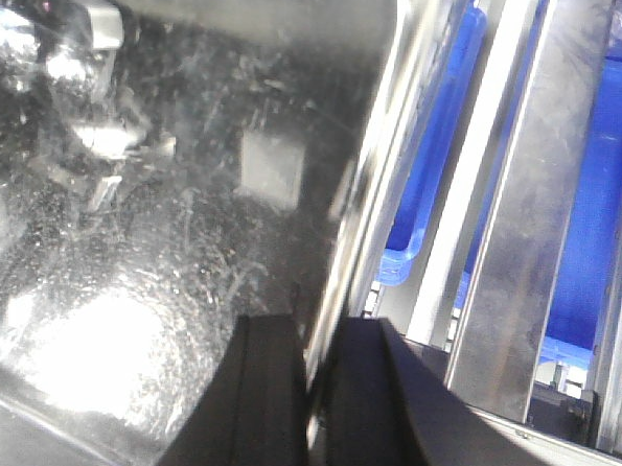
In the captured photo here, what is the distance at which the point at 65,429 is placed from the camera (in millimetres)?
158

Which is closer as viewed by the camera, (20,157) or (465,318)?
(20,157)

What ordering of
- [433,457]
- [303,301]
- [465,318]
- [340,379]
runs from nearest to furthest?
[433,457], [340,379], [303,301], [465,318]

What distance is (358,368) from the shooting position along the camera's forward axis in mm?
94

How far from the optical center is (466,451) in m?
0.066

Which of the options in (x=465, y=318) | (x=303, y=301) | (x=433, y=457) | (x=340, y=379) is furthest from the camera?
(x=465, y=318)

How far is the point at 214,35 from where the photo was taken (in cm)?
14.5

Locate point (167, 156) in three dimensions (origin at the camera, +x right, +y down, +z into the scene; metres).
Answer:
(-0.042, -0.022, 0.150)

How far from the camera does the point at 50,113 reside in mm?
166

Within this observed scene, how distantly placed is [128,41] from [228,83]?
0.112 ft

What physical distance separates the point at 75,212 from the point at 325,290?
0.285ft

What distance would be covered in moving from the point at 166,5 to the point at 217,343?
0.322 feet

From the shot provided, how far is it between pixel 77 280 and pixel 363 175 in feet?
0.308

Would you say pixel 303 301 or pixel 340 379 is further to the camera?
pixel 303 301

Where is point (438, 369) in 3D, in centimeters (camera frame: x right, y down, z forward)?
(6.1, 6.5, 25.1)

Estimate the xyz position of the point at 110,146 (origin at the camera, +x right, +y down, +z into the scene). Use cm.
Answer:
(-6.1, -2.6, 15.8)

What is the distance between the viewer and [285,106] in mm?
139

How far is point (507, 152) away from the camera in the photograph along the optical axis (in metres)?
0.266

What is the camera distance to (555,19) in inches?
11.43

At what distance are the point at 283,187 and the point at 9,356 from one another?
107 millimetres

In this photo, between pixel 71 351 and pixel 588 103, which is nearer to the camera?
pixel 71 351

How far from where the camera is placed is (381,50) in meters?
0.134
